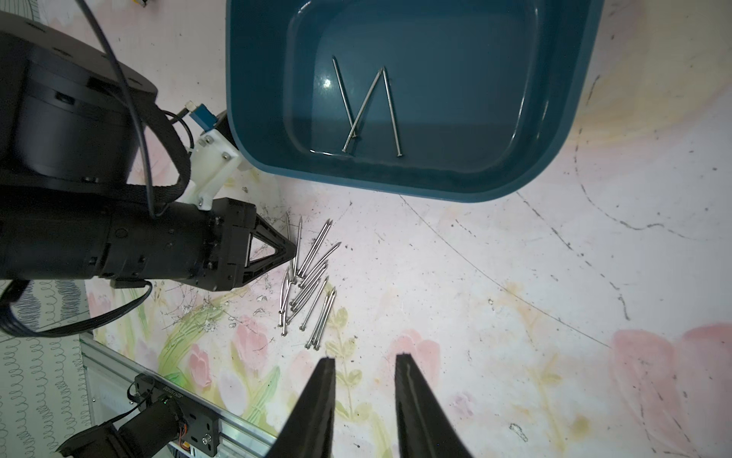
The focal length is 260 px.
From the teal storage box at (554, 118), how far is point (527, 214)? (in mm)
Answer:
80 mm
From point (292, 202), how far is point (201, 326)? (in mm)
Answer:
251 mm
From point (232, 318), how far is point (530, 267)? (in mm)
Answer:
362 mm
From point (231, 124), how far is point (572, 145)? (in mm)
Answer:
266 mm
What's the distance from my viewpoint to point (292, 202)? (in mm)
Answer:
289 mm
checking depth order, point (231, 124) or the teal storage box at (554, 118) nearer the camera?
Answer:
the teal storage box at (554, 118)
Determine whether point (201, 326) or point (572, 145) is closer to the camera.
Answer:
point (572, 145)
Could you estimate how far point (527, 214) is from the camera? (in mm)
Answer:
204 mm
